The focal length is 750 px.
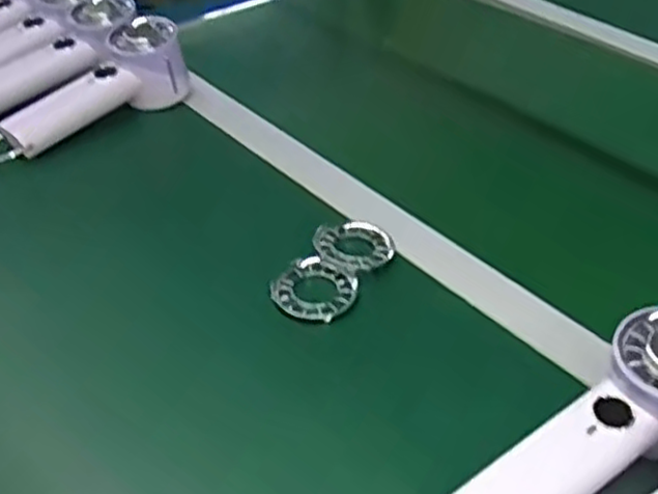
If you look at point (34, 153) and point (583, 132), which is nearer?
point (34, 153)

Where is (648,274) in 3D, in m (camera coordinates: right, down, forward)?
(0.339, 0.029, 0.791)

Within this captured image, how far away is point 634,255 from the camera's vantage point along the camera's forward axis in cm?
79.1

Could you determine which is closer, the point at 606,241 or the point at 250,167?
the point at 250,167

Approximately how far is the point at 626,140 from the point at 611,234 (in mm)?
105

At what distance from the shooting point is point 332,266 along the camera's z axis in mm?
536

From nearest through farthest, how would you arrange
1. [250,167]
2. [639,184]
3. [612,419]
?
[612,419]
[250,167]
[639,184]

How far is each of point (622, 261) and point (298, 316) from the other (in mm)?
435

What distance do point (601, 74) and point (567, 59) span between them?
0.130 feet

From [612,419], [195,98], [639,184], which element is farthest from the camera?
[639,184]

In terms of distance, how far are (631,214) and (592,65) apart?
16.2 cm

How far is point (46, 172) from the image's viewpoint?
67.3cm

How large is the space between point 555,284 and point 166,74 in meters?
0.446

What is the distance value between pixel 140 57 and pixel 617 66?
48.4 cm

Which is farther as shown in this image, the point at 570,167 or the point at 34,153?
the point at 570,167

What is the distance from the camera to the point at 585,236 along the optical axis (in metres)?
0.787

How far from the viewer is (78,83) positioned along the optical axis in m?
0.681

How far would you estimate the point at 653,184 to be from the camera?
0.804 meters

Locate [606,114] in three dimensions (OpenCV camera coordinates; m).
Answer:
(0.298, -0.142, 0.800)

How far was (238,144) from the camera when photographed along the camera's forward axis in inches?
24.42

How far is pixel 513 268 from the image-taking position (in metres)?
0.783

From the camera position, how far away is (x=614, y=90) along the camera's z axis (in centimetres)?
79.2

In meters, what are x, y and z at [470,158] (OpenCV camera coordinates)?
(0.144, -0.090, 0.762)
